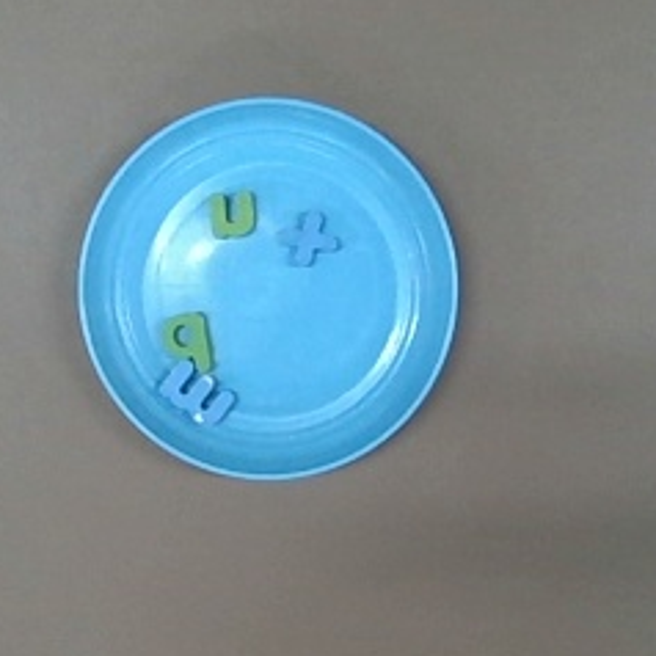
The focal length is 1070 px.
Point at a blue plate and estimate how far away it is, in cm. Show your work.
Position in the image: (359, 395)
Edge pixels: (78, 290), (458, 290)
Size in the image = 458 - 78 = 380 px
Actual size ≈ 20.0 cm
Depth = focal length · actual size / size in the image = 1070 · 20.0 / 380 = 56.3 cm
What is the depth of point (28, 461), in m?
0.60
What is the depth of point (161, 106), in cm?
57.2
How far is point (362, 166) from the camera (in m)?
0.56
